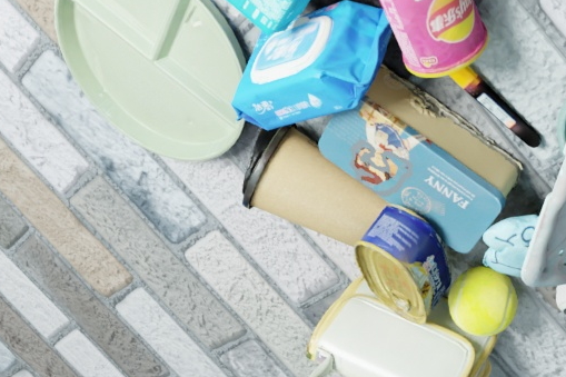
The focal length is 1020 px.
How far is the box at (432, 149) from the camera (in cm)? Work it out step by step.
Edges: (338, 114), (493, 224)
True span across the line of sight ~ 16.8 cm
Apparent span = sqrt((493 - 338)**2 + (224 - 114)**2) = 190 px
Depth = focal length * true span / apparent span = 1020 * 16.8 / 190 = 90.2 cm
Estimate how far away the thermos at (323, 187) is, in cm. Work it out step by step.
Edges: (254, 152), (388, 204)
True span across the line of sight ~ 13.7 cm
Apparent span = sqrt((388 - 254)**2 + (204 - 152)**2) = 144 px
Depth = focal length * true span / apparent span = 1020 * 13.7 / 144 = 97.0 cm
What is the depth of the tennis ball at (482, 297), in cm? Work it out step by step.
Edges: (447, 301), (518, 301)
True span across the line of sight ~ 6.7 cm
Apparent span = 518 - 447 = 71 px
Depth = focal length * true span / apparent span = 1020 * 6.7 / 71 = 96.3 cm
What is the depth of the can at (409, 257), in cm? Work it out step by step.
Edges: (364, 233), (448, 291)
True span across the line of sight ~ 9.3 cm
Apparent span = sqrt((448 - 364)**2 + (291 - 233)**2) = 102 px
Depth = focal length * true span / apparent span = 1020 * 9.3 / 102 = 93.0 cm
